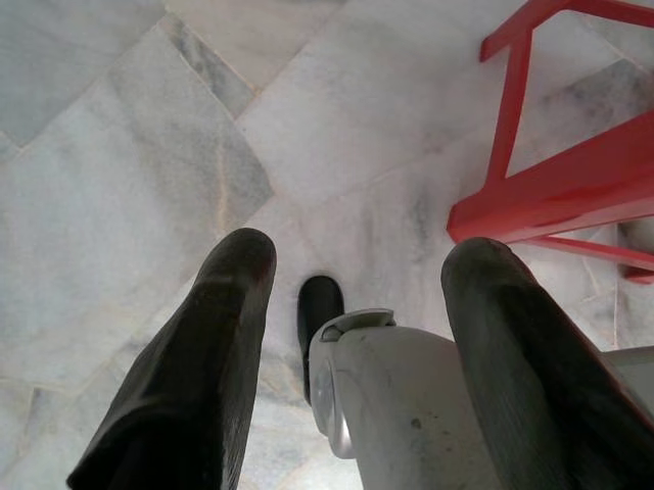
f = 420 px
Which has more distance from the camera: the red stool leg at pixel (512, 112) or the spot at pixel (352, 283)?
The spot at pixel (352, 283)
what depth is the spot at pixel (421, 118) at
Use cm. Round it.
65 centimetres
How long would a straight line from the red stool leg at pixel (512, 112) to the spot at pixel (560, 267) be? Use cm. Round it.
28 centimetres
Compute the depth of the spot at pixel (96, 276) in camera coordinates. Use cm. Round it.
63 centimetres
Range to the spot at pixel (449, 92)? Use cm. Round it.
65 centimetres
